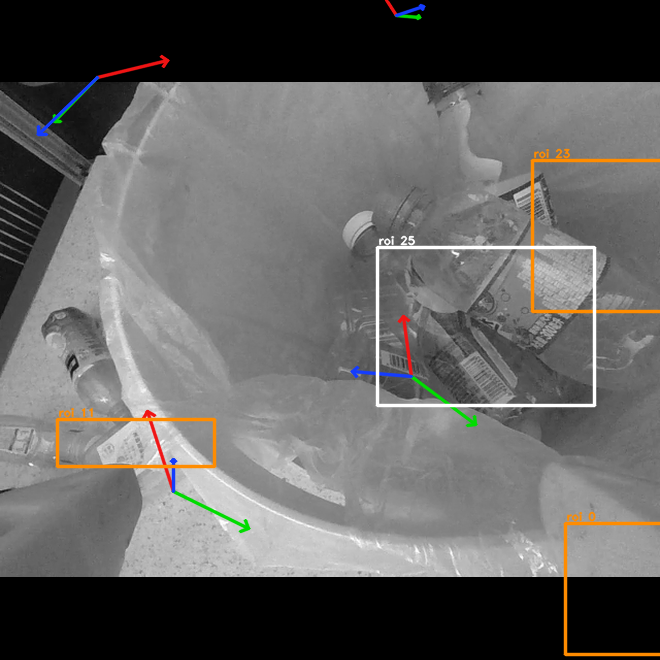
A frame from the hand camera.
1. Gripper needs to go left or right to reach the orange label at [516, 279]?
right
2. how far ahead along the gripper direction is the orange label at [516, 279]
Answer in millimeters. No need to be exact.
114 millimeters
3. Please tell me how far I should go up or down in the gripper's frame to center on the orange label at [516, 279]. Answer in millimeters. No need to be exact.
11 millimeters up
